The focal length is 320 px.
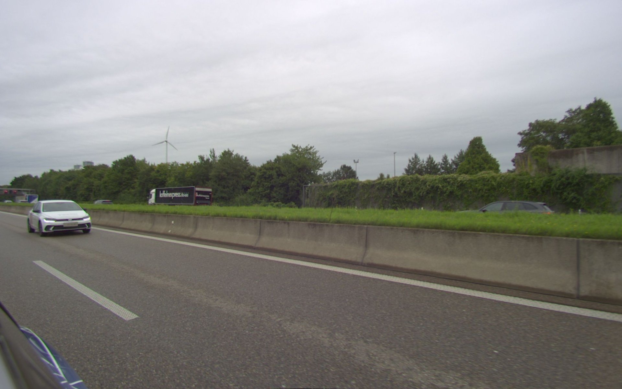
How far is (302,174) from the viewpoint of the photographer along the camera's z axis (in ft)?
173

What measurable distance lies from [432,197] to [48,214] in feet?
105

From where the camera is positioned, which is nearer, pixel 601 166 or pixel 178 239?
pixel 178 239

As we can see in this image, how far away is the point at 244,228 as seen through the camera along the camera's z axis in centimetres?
963

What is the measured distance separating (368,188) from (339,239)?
33.1m

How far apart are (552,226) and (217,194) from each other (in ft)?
132

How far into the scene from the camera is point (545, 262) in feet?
16.0

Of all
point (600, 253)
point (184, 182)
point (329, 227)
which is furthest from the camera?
point (184, 182)

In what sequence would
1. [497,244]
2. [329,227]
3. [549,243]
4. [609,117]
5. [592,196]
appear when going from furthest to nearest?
[609,117]
[592,196]
[329,227]
[497,244]
[549,243]

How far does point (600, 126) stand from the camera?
2825 centimetres

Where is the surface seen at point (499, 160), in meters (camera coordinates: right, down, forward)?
(20.73, -3.42, 34.76)

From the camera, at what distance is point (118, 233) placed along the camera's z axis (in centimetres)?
1405

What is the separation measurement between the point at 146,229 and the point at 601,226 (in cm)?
1463

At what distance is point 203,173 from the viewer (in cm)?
6935

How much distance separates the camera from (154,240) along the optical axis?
11.5 meters

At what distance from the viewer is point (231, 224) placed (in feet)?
33.4

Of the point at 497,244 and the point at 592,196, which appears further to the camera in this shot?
the point at 592,196

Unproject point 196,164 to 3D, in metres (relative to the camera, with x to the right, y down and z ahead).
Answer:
(-26.07, -6.61, 76.56)

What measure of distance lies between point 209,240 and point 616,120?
35.7 m

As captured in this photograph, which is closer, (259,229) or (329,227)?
(329,227)

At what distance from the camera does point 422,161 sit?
2190 inches

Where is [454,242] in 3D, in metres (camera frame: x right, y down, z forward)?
(2.63, 0.85, 5.74)

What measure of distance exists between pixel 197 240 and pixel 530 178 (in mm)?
29533
